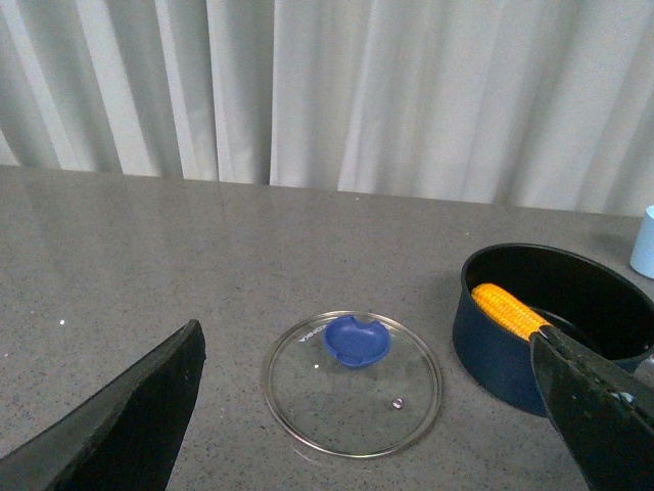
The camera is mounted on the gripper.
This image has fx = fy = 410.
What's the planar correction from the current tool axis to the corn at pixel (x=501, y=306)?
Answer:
right: 0.164 meters, down: 0.177 meters
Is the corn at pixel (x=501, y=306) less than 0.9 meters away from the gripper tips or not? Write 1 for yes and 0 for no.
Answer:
1
